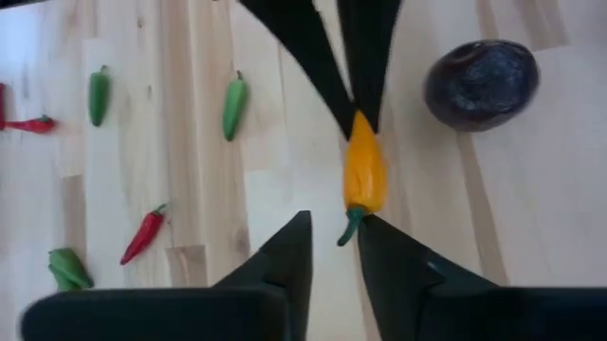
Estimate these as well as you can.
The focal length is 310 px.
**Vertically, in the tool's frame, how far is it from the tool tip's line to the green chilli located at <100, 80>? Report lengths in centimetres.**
up 3.9 centimetres

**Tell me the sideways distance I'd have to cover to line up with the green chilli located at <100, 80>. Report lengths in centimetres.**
left 22.0 centimetres

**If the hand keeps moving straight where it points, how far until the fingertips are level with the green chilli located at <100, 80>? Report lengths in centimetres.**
about 22.4 centimetres

